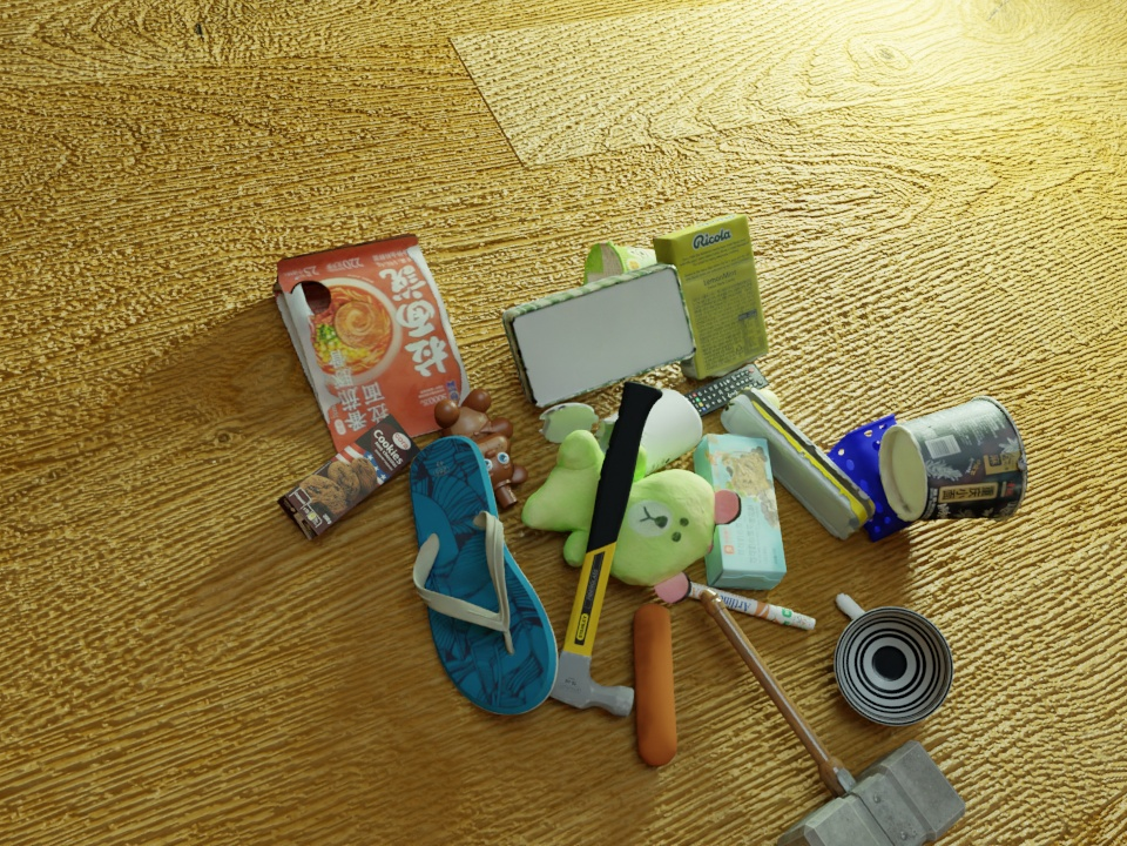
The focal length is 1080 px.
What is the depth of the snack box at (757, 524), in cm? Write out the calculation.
Edge pixels: (729, 434), (748, 589)
Physical size ≈ 17.4 cm
Size in pixels = √((748 - 729)² + (589 - 434)²) = 156 px
Depth = focal length × physical size / size in pixels = 1080 × 17.4 / 156 = 120.5 cm
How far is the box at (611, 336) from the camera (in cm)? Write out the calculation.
Edge pixels: (514, 361), (686, 306)
Physical size ≈ 20.4 cm
Size in pixels = √((686 - 514)² + (361 - 306)²) = 181 px
Depth = focal length × physical size / size in pixels = 1080 × 20.4 / 181 = 121.7 cm
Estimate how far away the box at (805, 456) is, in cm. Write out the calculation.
Edge pixels: (735, 397), (862, 525)
Physical size ≈ 21.0 cm
Size in pixels = √((862 - 735)² + (525 - 397)²) = 180 px
Depth = focal length × physical size / size in pixels = 1080 × 21.0 / 180 = 126.0 cm
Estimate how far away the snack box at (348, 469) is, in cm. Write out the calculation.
Edge pixels: (294, 522), (406, 433)
Physical size ≈ 14.5 cm
Size in pixels = √((406 - 294)² + (522 - 433)²) = 143 px
Depth = focal length × physical size / size in pixels = 1080 × 14.5 / 143 = 109.5 cm
